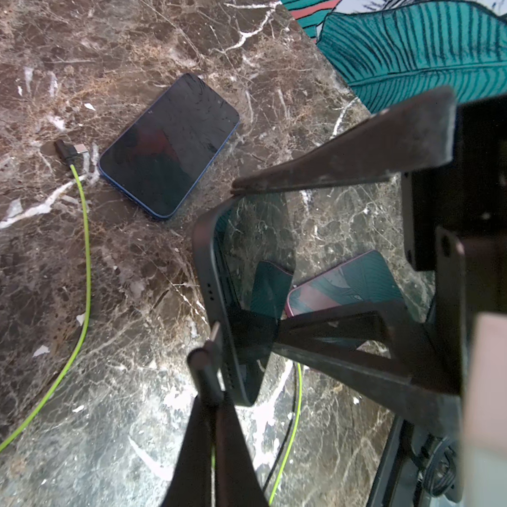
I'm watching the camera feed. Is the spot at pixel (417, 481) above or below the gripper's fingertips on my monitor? Below
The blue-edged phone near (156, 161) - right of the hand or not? No
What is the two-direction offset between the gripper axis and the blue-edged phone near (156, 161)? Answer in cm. Left by 4.8 cm, then up by 3.9 cm
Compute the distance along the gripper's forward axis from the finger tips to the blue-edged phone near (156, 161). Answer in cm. 18.2 cm
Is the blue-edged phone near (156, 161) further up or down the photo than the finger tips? Up
